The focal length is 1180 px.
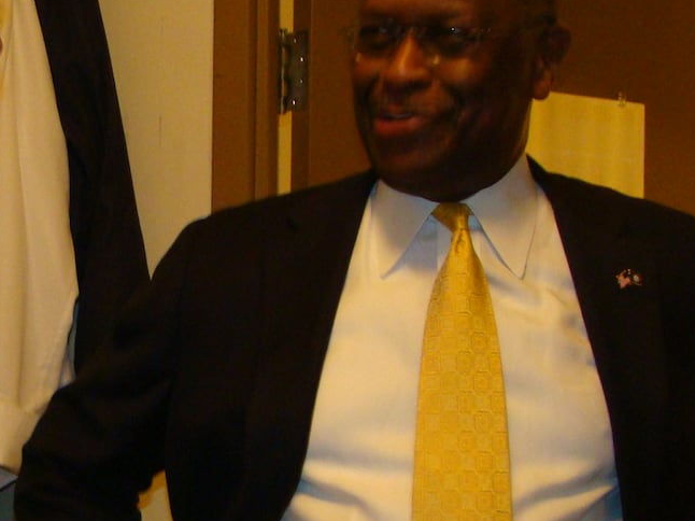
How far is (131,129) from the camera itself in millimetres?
1974

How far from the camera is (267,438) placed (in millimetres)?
1256

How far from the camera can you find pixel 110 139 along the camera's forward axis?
1853 millimetres

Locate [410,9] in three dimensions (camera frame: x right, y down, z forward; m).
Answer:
(0.07, -0.28, 1.41)

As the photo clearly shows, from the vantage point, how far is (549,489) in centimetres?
127

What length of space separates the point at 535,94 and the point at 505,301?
29 cm

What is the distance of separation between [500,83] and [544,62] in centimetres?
11

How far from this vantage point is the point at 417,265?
138cm

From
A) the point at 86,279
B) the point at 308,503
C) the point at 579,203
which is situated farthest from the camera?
the point at 86,279

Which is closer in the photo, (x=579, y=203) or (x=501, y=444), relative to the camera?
(x=501, y=444)

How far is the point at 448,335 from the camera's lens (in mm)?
1303

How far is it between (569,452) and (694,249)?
1.08ft

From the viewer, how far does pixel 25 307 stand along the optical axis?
172 cm

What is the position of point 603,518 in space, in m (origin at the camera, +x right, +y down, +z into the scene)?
(0.27, 0.28, 1.31)

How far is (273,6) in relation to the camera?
1.94m

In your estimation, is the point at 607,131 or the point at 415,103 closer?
the point at 415,103

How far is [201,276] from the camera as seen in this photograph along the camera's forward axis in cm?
141

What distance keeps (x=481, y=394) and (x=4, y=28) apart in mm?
933

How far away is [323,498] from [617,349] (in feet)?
1.21

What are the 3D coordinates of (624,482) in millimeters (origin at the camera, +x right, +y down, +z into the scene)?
(288, 237, 1301)

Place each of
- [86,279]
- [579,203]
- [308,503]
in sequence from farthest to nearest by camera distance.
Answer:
[86,279], [579,203], [308,503]

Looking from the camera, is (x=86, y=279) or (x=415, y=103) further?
(x=86, y=279)

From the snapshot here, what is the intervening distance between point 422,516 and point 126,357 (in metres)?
0.40
